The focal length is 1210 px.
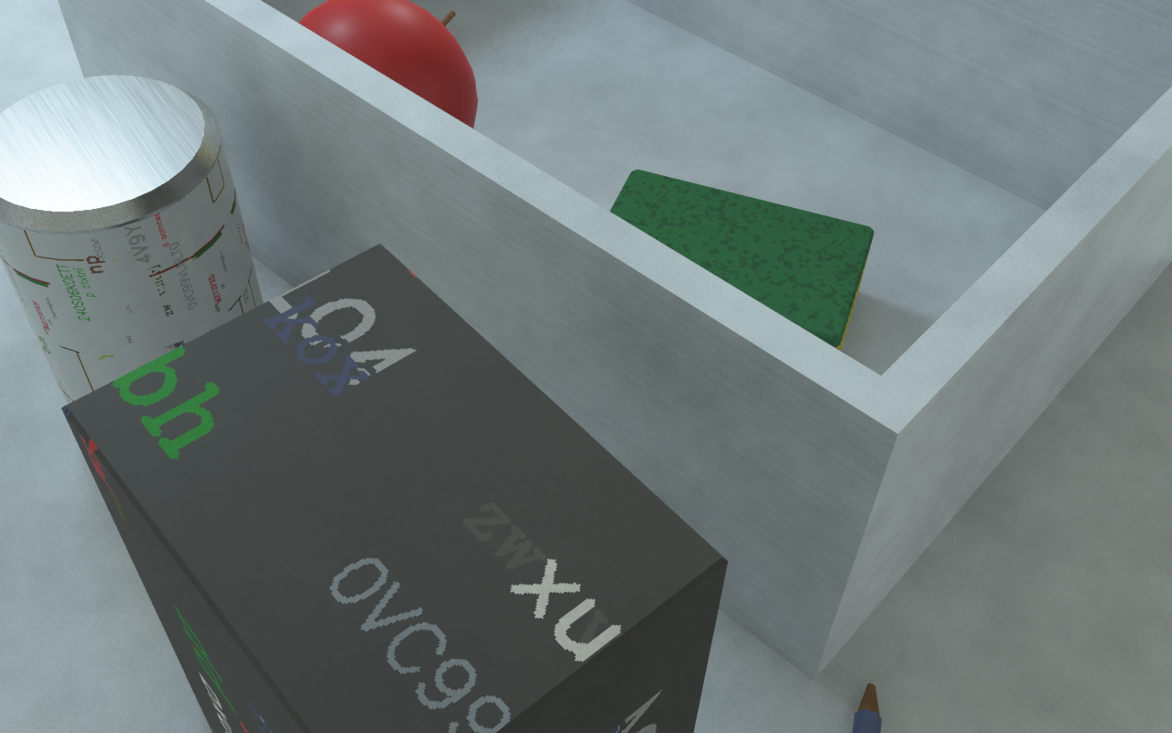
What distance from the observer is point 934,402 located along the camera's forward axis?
0.291 m

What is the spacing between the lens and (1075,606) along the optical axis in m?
0.388

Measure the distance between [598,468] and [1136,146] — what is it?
9.46 inches

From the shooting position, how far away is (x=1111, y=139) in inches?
18.73

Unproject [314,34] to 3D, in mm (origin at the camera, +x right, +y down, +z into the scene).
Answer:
(-86, -106, 383)

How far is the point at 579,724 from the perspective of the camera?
0.597ft

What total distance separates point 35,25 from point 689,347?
17.36 inches

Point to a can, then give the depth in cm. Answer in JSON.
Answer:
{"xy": [119, 224], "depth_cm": 34.2}

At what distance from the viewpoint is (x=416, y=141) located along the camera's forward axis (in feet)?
1.159

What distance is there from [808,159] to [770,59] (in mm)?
68

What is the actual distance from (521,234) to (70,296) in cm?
13.7

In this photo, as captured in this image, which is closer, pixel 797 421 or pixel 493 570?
pixel 493 570

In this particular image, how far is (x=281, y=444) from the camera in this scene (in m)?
0.196

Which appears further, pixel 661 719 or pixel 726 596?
pixel 726 596

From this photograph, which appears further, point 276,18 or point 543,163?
point 543,163

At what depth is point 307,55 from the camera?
37.6 cm

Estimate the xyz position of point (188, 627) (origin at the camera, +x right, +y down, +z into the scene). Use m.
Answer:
(-0.071, 0.046, 0.215)

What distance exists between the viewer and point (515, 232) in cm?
34.3
